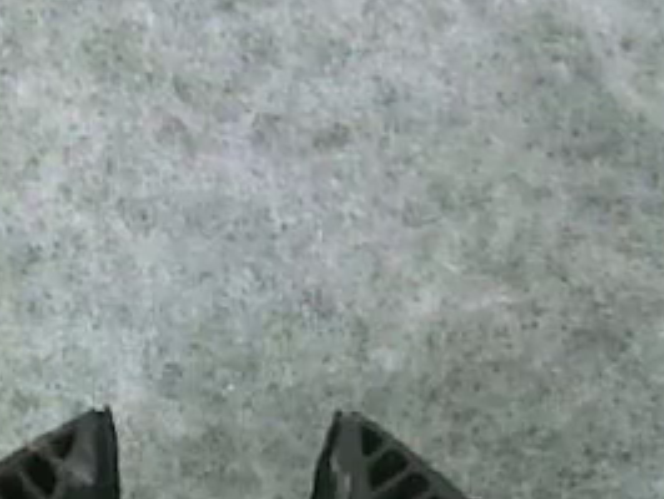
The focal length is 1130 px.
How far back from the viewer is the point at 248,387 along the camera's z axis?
0.540 feet

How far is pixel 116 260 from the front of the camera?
0.550 feet

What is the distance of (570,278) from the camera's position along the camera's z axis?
0.584 feet

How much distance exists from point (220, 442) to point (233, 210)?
0.117 ft

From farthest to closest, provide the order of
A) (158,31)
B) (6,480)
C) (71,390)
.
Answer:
(158,31) → (71,390) → (6,480)

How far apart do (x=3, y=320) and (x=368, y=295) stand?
0.054 meters

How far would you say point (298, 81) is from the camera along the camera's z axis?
18.2cm

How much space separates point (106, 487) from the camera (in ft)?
0.390

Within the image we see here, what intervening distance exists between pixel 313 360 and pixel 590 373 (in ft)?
0.133

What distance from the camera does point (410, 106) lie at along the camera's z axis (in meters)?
0.183

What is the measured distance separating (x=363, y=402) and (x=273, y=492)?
0.061 feet

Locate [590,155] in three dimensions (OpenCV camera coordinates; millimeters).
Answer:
(40, -15, 185)

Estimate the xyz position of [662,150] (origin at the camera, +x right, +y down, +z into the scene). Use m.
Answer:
(0.051, -0.015, 0.188)

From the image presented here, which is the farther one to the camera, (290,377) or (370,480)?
(290,377)

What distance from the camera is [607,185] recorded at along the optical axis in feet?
0.604

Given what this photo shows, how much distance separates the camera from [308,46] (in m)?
0.184

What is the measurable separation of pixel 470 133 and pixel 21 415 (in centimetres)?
8.2

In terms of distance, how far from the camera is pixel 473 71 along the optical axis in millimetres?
187

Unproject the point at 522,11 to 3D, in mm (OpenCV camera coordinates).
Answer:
(31, -39, 192)

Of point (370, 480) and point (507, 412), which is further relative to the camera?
point (507, 412)

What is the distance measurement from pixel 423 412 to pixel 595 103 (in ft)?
0.192

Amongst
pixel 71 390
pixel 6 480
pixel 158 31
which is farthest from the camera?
pixel 158 31

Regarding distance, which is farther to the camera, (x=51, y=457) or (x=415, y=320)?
(x=415, y=320)
